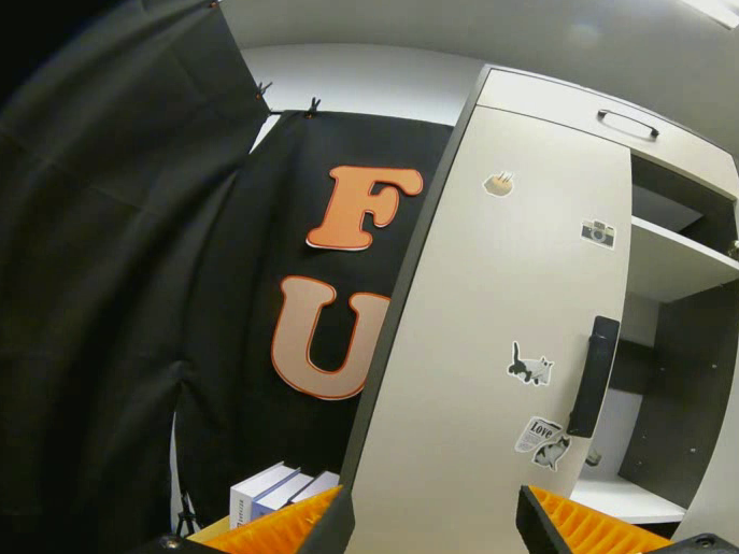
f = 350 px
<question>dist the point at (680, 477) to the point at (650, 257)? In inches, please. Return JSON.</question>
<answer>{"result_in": 16.9}</answer>
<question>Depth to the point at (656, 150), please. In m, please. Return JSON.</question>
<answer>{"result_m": 0.390}</answer>
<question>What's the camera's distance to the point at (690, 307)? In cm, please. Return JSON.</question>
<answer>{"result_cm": 43.2}</answer>
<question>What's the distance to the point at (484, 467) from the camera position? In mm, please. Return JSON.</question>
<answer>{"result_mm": 309}</answer>
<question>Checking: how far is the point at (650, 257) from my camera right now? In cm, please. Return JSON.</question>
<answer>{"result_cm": 41.3}</answer>
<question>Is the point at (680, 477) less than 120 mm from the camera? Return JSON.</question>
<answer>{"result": false}</answer>
